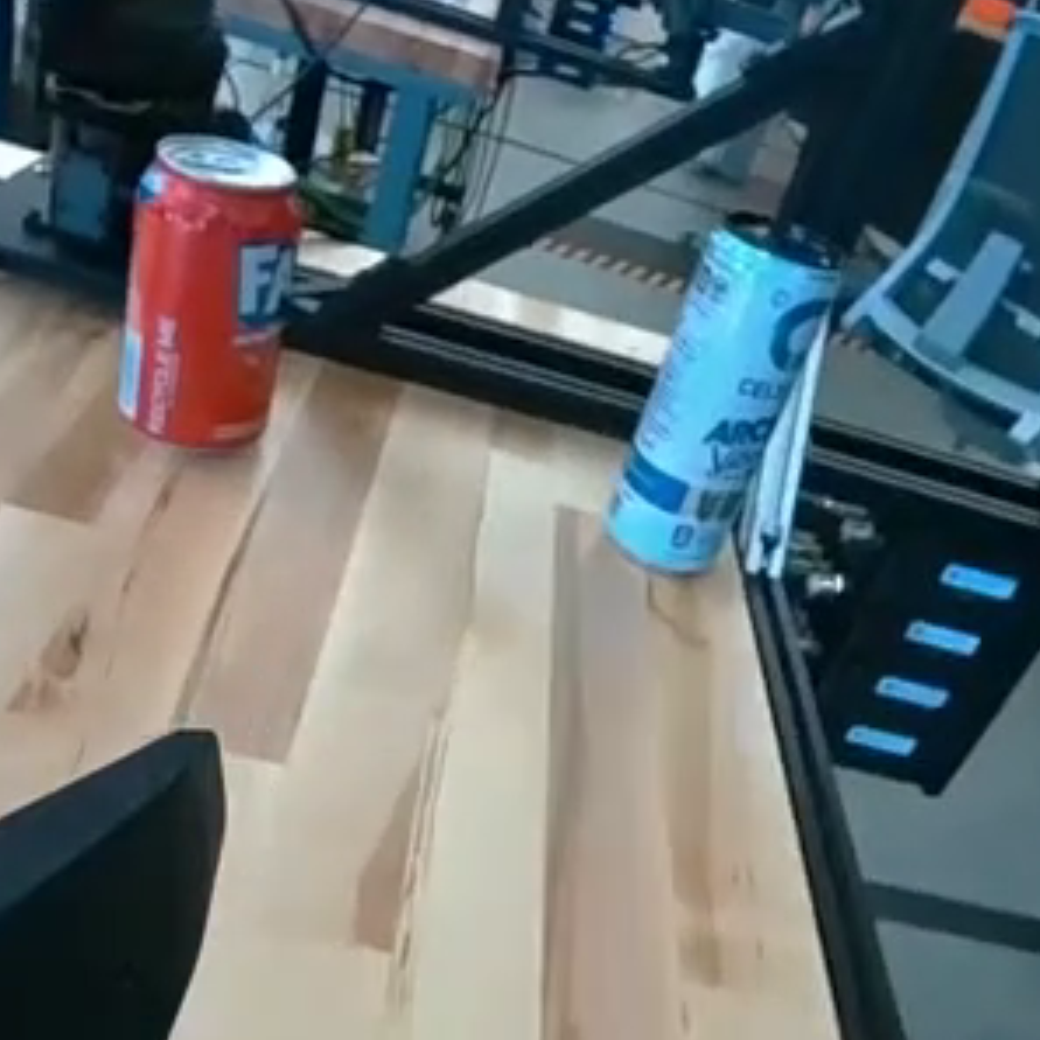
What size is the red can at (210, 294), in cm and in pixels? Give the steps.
True size ≈ 12.8 cm
Edge pixels: (197, 447), (224, 140)
Size in pixels = √((224 − 197)² + (447 − 140)²) = 308 px
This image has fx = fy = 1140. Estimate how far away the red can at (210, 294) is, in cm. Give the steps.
Distance from the camera = focal length × true size / size in pixels = 1140 × 12.8 / 308 = 47.4 cm
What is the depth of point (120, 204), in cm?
58.2
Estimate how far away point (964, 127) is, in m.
2.381
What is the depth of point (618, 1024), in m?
0.328
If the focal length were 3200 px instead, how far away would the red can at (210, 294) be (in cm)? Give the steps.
Distance from the camera = focal length × true size / size in pixels = 3200 × 12.8 / 308 = 133.0 cm
